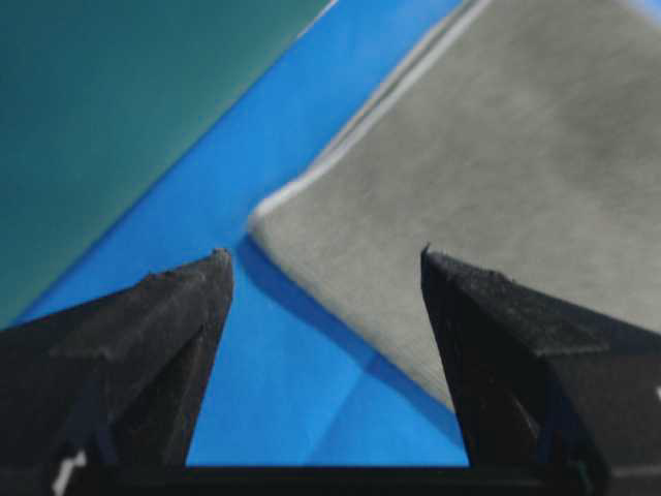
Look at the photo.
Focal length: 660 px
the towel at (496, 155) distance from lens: 30.4 cm
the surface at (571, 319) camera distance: 9.5 cm
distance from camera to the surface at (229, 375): 26.1 cm
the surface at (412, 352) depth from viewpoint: 26.2 cm
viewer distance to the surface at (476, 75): 32.3 cm
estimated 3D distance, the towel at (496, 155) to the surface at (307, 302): 11.2 cm
